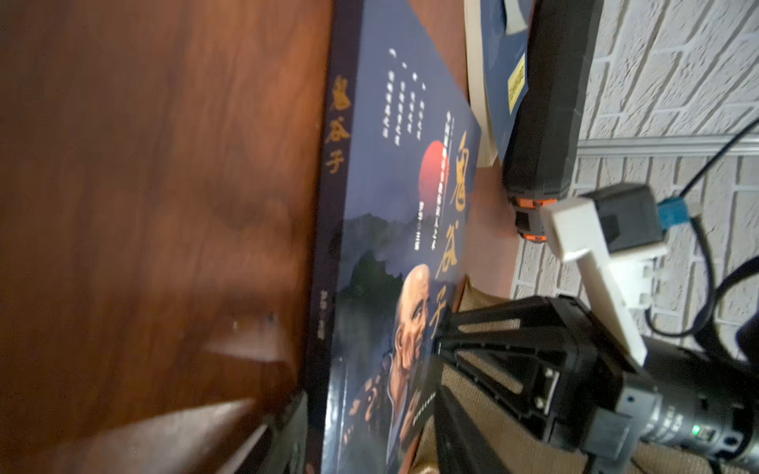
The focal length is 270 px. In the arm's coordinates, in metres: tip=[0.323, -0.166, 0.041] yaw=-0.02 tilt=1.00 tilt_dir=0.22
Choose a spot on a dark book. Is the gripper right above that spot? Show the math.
Dark book: at (401, 129)
Going straight down, the gripper lands at: (339, 373)
Gap right in the image ≈ 0.038 m
Gap up in the image ≈ 0.087 m
Image right, in the arm's axes = (cos(yaw), sin(yaw)) = (cos(-0.02), sin(-0.02)) = (1.000, -0.020)
Image up, in the arm's axes = (-sin(yaw), cos(yaw)) = (0.020, 1.000)
Move = gap right * image right + gap up * image up = 0.038 * (1.000, -0.020) + 0.087 * (0.020, 1.000) = (0.040, 0.086) m
Target = tip + move = (0.323, -0.166) + (0.040, 0.086) = (0.363, -0.080) m
Length of the move = sqrt(0.040^2 + 0.086^2) = 0.095 m
Lined up (within 0.02 m)? 0.095 >= 0.02, so no
